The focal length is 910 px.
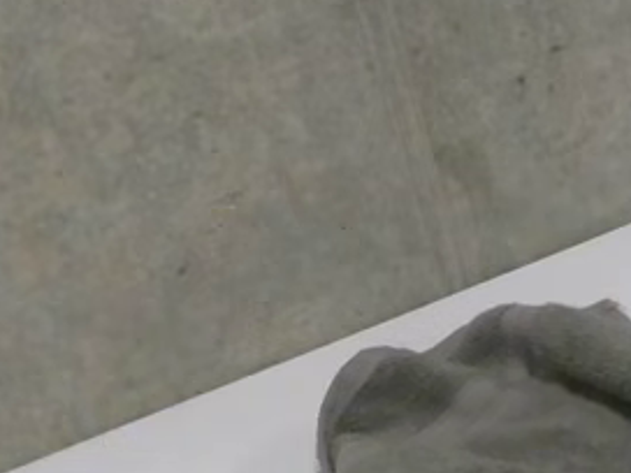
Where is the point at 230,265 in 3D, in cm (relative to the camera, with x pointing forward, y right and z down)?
(72.8, -6.6, 2.1)

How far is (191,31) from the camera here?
67.3 cm

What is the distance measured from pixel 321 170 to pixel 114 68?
17.7cm

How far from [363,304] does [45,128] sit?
0.939ft

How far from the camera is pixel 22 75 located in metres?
0.657

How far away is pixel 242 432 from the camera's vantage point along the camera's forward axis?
67.1 cm

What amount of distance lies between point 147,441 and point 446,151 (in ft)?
1.052

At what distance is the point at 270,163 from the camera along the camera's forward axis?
2.336 ft

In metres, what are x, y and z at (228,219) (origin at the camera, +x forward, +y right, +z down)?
(0.717, -0.067, -0.015)

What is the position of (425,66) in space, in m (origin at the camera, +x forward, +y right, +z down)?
(0.717, 0.088, -0.137)

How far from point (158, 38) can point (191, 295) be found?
20.1 cm

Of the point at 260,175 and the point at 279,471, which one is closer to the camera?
the point at 279,471

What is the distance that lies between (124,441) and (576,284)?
367 mm

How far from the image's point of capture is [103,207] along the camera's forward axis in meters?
0.695

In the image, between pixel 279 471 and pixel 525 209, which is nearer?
pixel 279 471

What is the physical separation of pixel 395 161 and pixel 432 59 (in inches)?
3.44

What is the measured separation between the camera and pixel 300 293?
0.746 metres

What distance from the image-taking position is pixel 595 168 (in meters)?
0.771

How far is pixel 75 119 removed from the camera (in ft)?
2.211

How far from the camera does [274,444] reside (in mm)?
643
